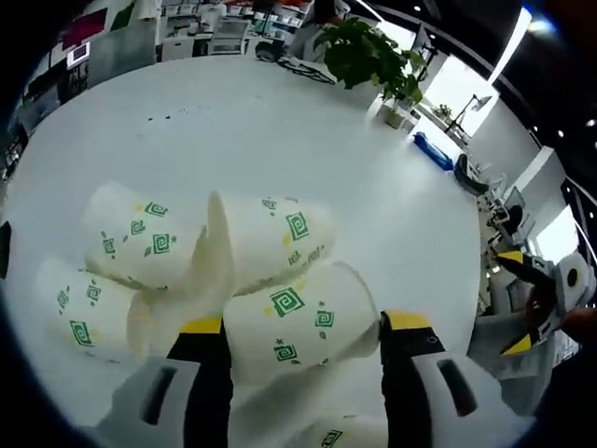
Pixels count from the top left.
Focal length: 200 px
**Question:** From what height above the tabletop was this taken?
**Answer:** It's 16.1 cm up.

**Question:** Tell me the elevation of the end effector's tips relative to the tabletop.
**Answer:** The tips are 3.6 cm up.

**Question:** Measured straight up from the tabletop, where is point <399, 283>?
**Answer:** Its height is 0.0 cm.

